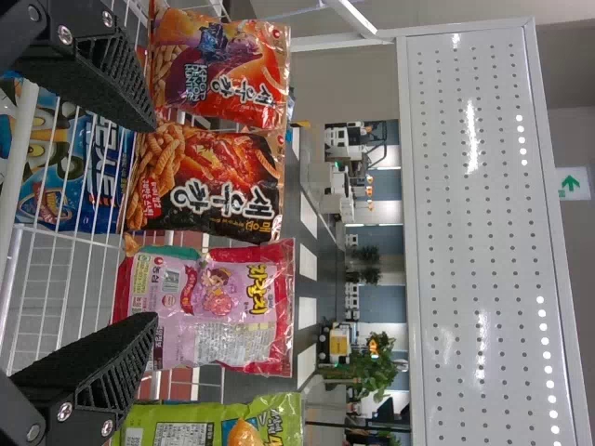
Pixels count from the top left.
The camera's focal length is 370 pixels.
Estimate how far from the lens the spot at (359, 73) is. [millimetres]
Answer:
approx. 2017 millimetres
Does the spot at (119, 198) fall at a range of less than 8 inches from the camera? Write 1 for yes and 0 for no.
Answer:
0
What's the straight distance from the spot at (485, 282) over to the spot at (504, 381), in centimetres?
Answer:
approx. 11.6 centimetres
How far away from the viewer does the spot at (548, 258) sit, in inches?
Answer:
approx. 17.7 inches
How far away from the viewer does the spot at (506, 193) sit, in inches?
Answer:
approx. 18.6 inches
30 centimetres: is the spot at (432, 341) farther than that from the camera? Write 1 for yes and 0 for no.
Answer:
1
